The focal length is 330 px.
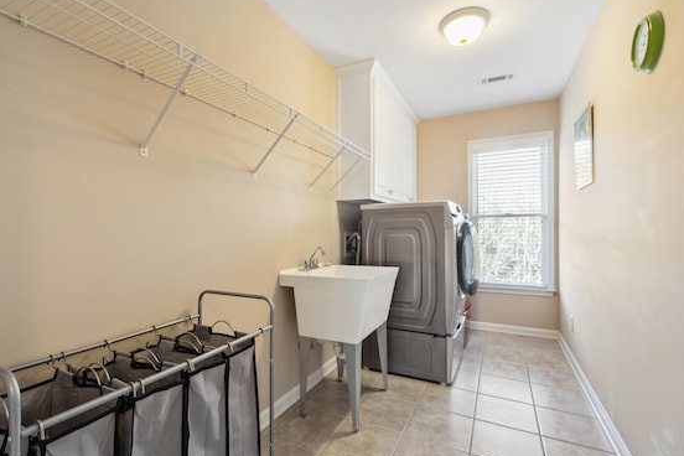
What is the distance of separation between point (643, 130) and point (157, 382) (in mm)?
2143

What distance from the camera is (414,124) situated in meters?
4.05

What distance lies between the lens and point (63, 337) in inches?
41.2

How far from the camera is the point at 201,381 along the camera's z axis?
1.06 meters

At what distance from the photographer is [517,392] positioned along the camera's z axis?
238 centimetres

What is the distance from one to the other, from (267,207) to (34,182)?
3.64ft

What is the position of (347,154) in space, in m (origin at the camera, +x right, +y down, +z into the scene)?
(0.04, -0.60, 2.73)

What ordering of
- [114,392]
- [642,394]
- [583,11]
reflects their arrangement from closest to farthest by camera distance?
[114,392], [642,394], [583,11]

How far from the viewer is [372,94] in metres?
2.73

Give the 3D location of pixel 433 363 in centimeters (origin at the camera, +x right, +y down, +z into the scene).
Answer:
(68, 102, 252)

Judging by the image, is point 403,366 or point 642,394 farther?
point 403,366

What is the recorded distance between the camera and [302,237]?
234cm

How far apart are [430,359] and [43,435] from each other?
2.32m

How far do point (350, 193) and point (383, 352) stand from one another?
1265mm

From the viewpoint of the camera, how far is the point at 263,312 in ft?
6.40

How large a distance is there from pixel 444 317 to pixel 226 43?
2.25 metres

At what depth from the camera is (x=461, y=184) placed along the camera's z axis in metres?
3.94

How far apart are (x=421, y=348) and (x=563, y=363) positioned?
1.34m

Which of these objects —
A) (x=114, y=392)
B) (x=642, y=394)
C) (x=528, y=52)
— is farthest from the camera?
(x=528, y=52)

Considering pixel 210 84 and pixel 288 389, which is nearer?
pixel 210 84

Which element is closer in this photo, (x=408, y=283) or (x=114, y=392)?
(x=114, y=392)

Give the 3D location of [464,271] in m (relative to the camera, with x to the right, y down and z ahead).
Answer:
(0.97, 0.35, 2.68)

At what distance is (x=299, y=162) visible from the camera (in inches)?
89.8
